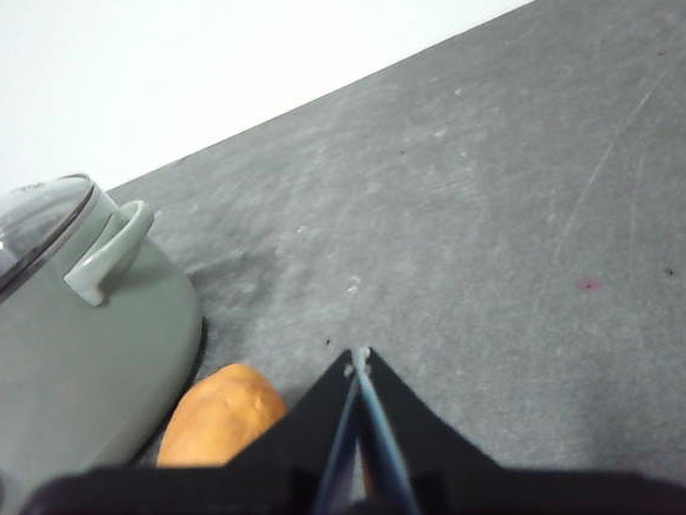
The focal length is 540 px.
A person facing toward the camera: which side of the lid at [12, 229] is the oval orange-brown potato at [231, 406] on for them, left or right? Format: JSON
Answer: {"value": "left"}
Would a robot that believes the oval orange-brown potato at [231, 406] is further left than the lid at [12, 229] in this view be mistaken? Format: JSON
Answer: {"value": "yes"}
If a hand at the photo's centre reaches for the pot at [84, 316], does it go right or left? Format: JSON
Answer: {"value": "left"}
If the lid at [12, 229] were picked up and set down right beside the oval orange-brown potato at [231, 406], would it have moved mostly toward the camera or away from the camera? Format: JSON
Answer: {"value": "toward the camera"}
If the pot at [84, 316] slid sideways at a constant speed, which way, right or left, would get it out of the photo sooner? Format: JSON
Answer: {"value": "left"}
